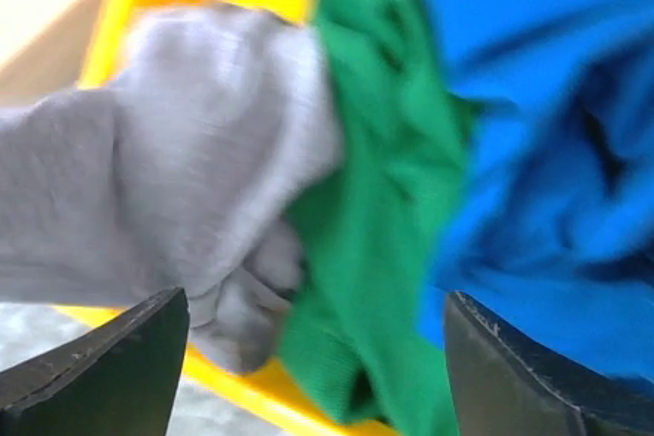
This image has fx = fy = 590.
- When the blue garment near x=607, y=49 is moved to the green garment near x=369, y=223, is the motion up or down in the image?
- Down.
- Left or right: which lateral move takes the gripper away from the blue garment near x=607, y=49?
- Left.
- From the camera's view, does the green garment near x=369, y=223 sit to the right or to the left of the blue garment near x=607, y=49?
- Left.
